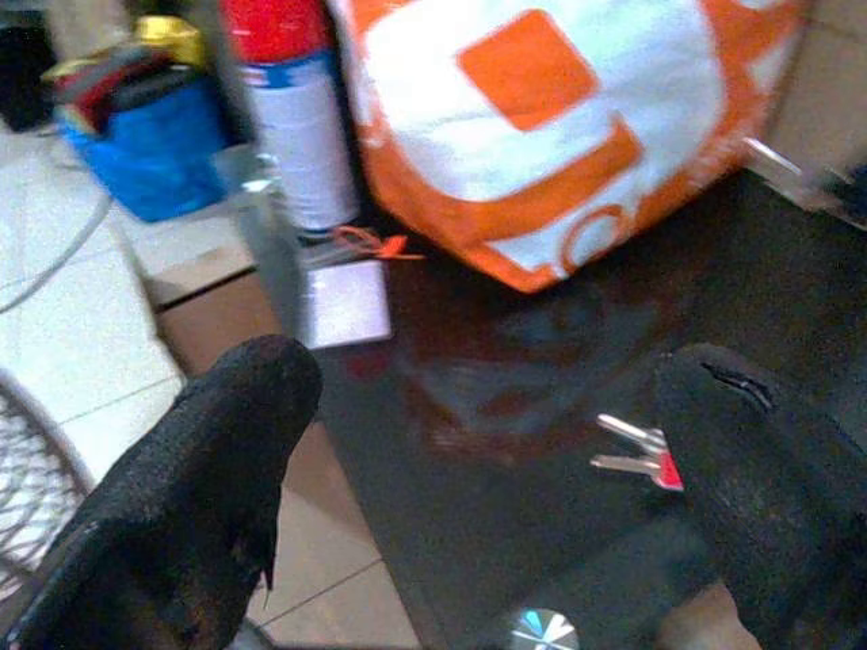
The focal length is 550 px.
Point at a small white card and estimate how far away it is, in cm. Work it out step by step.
Pixel: (347, 301)
Opposite edges: (307, 309), (386, 298)
Apparent span = sqrt((386 - 307)^2 + (309 - 298)^2) = 80 px
Real span: about 5.7 cm
Depth = focal length * real span / apparent span = 550 * 5.7 / 80 = 39.2 cm
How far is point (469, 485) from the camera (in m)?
0.298
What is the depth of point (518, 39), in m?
0.272
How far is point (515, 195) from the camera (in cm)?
32.8
